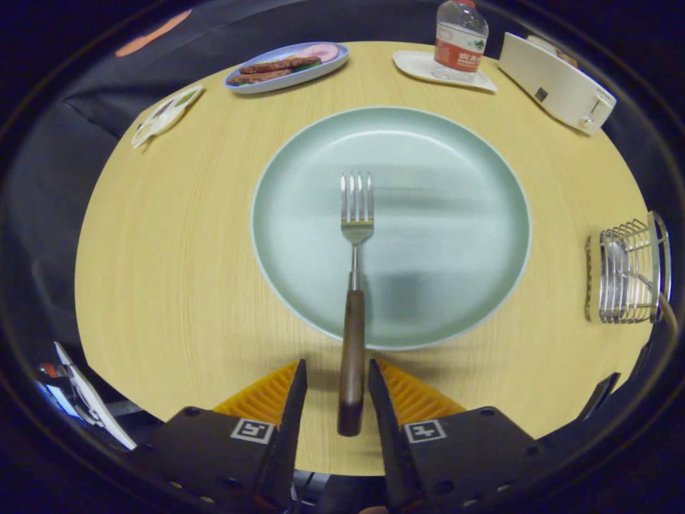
[request] Say which is more distant from the camera: the surface at (425, 252) or the surface at (148, 228).
[reply] surface at (148, 228)
[request] Work out how far the surface at (292, 188) is from the camera's viewpoint. I need it in millimeters. Leave out the unit.
[reply] 170
[request] Estimate the camera's range to the surface at (431, 201). I need it in millimeters. Leave out the unit.
[reply] 159
[request] How much distance separates the camera from the surface at (164, 180)? I need it in millimeters. Leave out the unit.
[reply] 215
[request] What distance is the surface at (208, 341) from the camera at? I need it in millimeters. Leave out the unit.
[reply] 154
[request] What's the depth to the surface at (431, 148)? I need it in millimeters. Leave out the unit.
[reply] 170
